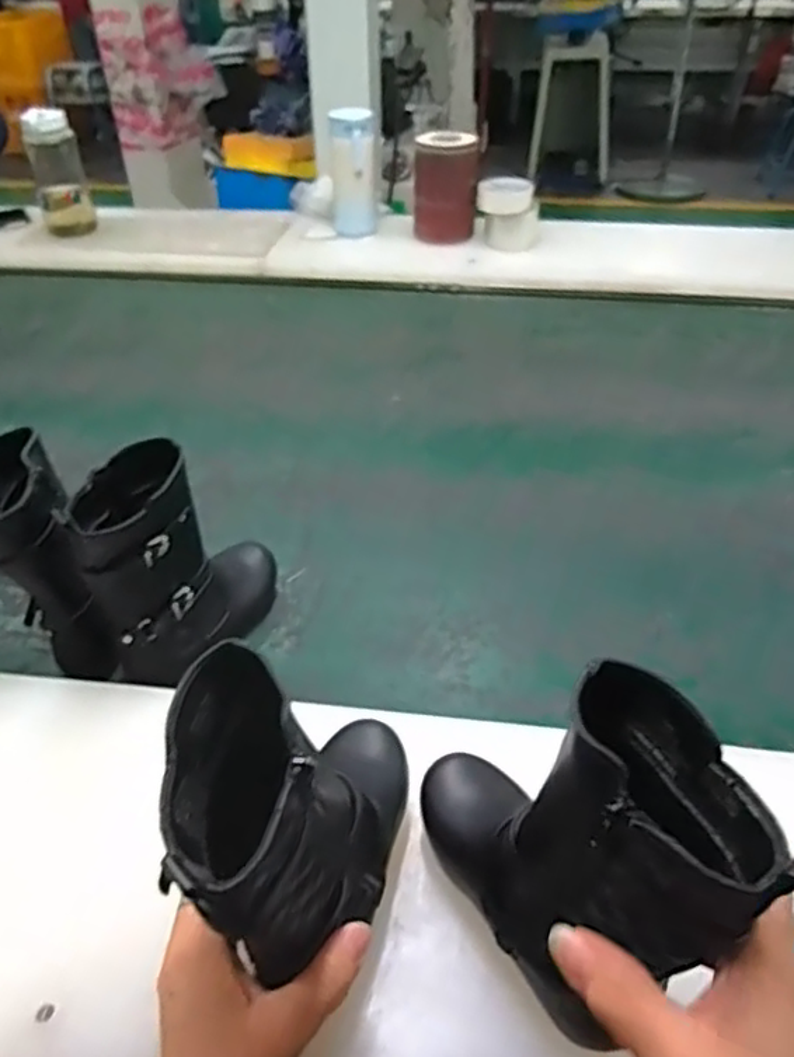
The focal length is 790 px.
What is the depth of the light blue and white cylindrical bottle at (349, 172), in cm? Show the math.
Opposite edges: (350, 107), (358, 237)
Real size ~ 21.3 cm
Apparent size = sqrt((358 - 350)**2 + (237 - 107)**2) = 130 px
Depth = focal length * real size / apparent size = 790 * 21.3 / 130 = 129.4 cm
